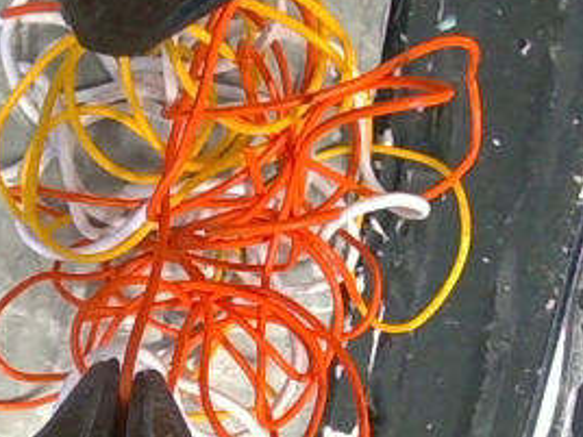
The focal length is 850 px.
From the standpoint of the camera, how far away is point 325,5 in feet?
0.70

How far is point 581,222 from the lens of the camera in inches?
9.60

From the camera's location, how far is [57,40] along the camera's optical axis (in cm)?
19.8

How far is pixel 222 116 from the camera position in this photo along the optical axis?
0.19 metres

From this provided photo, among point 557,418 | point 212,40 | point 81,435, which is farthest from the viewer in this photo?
point 557,418

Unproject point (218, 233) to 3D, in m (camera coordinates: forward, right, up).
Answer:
(0.202, -0.018, -0.004)

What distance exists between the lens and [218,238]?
0.662 ft

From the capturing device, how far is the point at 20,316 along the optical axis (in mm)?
208

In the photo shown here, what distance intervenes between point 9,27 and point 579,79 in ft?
0.48

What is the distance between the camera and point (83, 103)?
200mm

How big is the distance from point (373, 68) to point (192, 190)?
0.06m

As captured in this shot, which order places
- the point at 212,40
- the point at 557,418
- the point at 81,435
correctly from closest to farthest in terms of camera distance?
1. the point at 81,435
2. the point at 212,40
3. the point at 557,418

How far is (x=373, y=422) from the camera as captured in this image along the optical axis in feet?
0.79

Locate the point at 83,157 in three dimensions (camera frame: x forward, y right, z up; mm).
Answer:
(203, -50, 15)

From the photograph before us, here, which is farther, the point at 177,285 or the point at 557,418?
the point at 557,418

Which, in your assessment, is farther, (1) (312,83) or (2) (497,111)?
(2) (497,111)

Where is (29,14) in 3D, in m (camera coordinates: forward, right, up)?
(0.194, -0.061, 0.047)

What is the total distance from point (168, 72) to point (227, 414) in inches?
3.60

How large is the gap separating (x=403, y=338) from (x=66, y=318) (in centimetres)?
9.2

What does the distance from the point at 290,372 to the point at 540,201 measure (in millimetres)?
81

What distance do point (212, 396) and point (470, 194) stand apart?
0.09 meters

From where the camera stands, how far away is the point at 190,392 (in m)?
0.22

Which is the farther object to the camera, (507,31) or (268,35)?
(507,31)
